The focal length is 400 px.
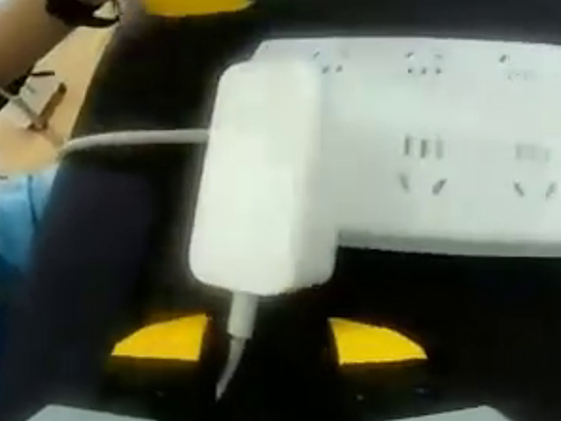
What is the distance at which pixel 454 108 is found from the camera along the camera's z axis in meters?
0.147

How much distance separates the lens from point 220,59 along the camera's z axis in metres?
0.239

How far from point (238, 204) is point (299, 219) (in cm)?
1.7

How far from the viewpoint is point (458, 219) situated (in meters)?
0.138

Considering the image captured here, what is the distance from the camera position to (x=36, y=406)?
16.7 cm

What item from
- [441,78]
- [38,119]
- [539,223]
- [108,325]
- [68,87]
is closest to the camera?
[539,223]

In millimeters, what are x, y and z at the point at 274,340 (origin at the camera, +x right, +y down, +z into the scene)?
(-2, 53, 155)

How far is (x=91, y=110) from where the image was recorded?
251 mm

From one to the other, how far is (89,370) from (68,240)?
0.254 feet

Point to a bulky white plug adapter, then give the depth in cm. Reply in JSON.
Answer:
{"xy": [263, 178], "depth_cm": 10.6}

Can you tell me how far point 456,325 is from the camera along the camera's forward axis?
145mm

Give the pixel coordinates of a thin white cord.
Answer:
[231, 367]

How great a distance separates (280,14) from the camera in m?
0.243

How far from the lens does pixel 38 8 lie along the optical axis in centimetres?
25.1

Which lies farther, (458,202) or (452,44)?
(452,44)

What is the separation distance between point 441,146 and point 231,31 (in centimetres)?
17.0

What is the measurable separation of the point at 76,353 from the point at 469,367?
180mm

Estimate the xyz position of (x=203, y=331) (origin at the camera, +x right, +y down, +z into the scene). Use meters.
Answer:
(-0.021, 0.034, 0.108)

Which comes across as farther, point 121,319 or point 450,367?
point 121,319
